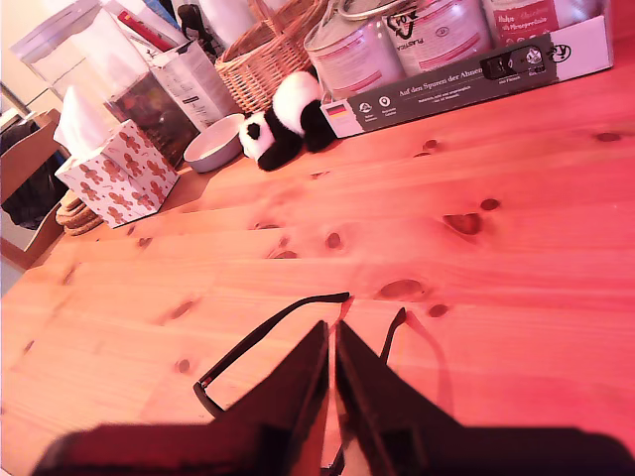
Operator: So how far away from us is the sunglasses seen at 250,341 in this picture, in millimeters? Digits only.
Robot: 414
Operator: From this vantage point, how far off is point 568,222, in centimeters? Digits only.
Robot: 33.2
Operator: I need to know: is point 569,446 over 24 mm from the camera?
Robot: Yes
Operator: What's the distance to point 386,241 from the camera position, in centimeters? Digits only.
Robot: 41.6
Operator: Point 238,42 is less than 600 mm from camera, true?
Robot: No
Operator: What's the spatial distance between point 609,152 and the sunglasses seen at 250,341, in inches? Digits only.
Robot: 13.5
